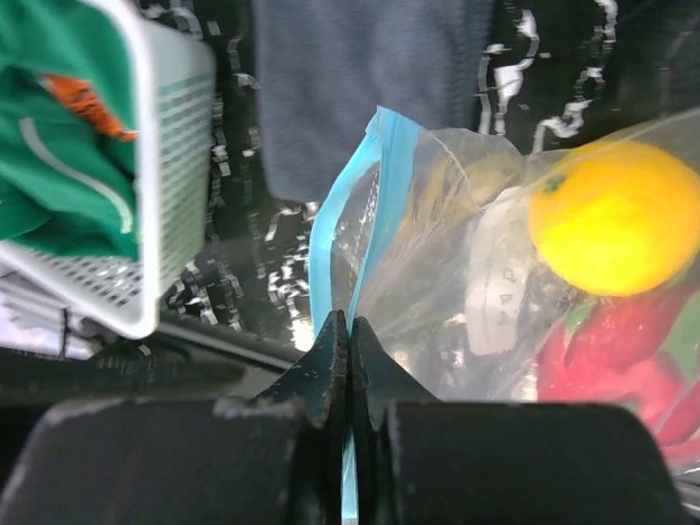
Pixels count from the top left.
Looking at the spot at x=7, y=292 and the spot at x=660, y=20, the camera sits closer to the spot at x=660, y=20.
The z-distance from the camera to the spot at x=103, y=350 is 577 millimetres.
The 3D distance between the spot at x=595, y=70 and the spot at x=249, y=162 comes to 258 millimetres.
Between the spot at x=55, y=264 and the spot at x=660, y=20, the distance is 487 millimetres.
